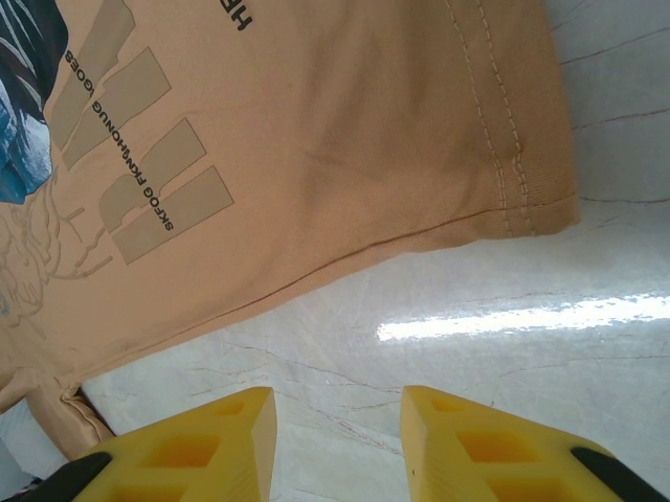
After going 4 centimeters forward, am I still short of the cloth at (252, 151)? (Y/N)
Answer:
Y
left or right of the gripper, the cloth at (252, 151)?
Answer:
left
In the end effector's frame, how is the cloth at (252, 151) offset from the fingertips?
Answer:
left by 3.0 centimeters, up by 3.9 centimeters, forward by 8.3 centimeters
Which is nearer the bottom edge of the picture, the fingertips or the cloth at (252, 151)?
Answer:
the fingertips
